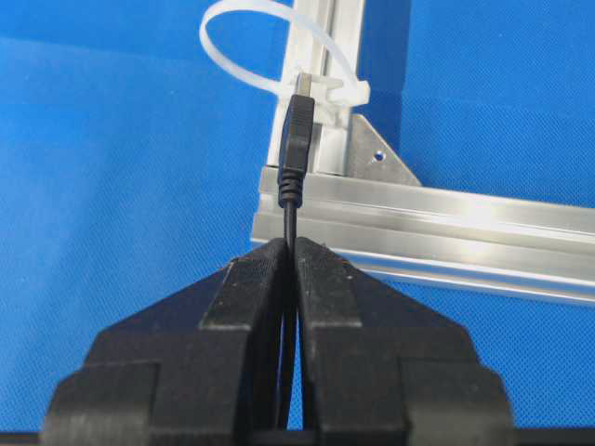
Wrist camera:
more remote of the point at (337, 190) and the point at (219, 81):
The point at (219, 81)
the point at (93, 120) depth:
267 millimetres
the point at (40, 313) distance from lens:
236 millimetres
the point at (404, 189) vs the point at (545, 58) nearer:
The point at (404, 189)
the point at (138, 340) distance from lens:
78 millimetres
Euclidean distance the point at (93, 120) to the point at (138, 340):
210 millimetres
